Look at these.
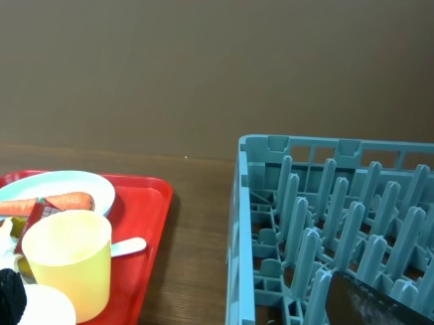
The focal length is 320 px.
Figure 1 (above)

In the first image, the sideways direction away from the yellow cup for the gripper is right.
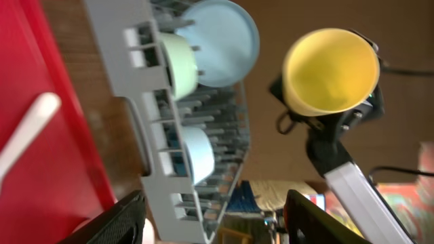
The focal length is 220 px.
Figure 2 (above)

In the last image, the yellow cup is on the right.
